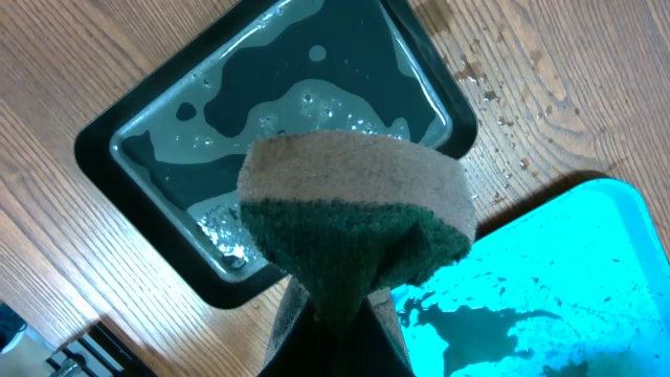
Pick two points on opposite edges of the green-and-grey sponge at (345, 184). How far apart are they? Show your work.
Real size ≈ 4.0 cm
Edges: (315, 132), (403, 282)
Apparent size = √((403 − 315)² + (282 − 132)²) = 174 px
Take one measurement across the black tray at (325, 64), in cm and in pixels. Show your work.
Real size ≈ 27.2 cm
Edges: (134, 224), (422, 30)
Apparent size = √((422 − 134)² + (224 − 30)²) = 347 px
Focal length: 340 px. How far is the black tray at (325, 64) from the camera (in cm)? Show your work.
Depth = focal length × real size / apparent size = 340 × 27.2 / 347 = 26.7 cm
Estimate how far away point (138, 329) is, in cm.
34.2
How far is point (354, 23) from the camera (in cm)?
27.1
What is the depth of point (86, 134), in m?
0.255
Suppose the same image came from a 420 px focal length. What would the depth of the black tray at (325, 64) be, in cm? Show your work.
Depth = focal length × real size / apparent size = 420 × 27.2 / 347 = 32.9 cm
